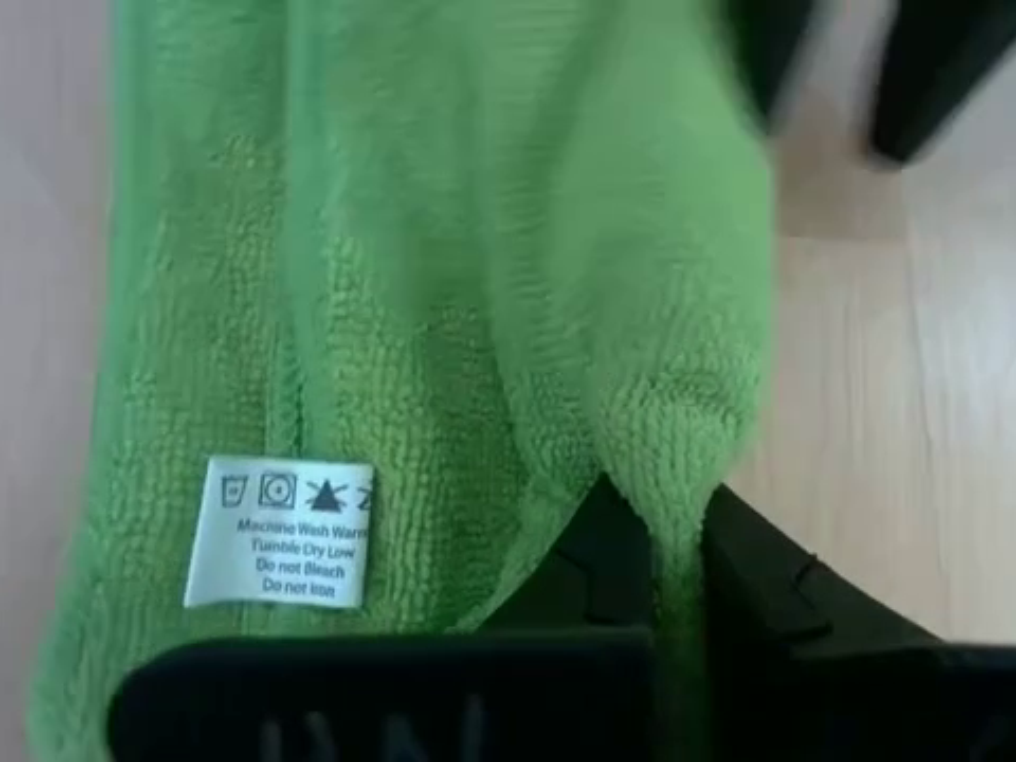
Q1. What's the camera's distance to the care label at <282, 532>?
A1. 10.5 centimeters

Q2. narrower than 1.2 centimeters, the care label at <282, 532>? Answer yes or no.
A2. no

